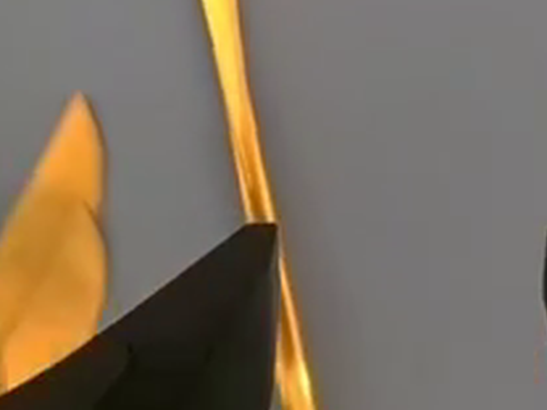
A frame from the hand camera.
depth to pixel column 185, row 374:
0.07 metres.
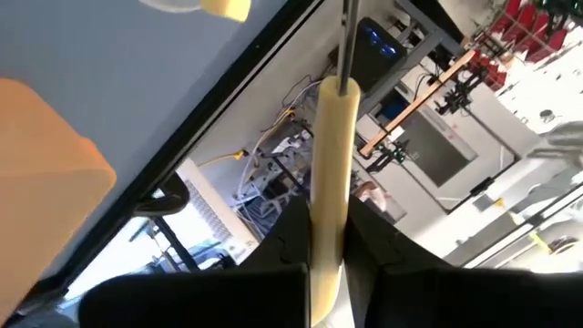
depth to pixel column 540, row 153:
3.22 metres.
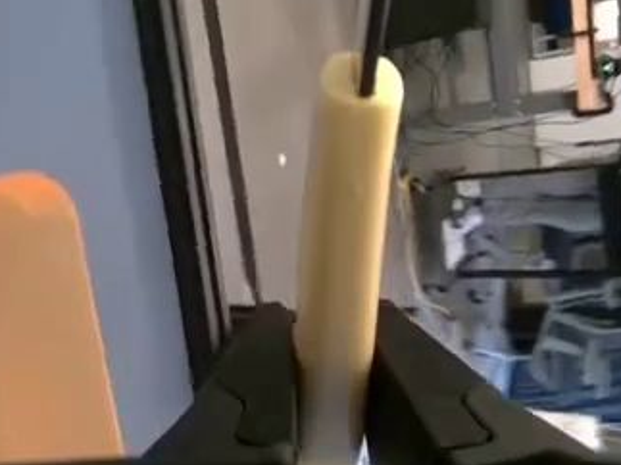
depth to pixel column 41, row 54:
0.27 metres.
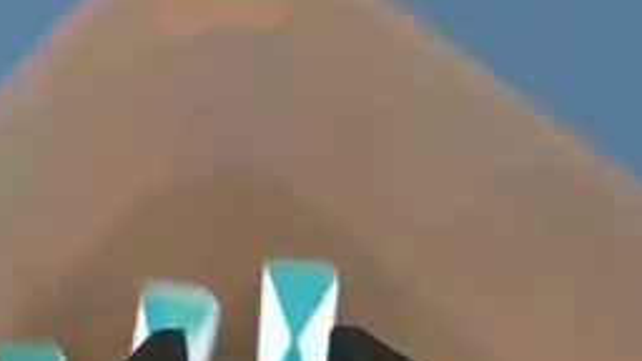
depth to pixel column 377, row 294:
0.17 metres.
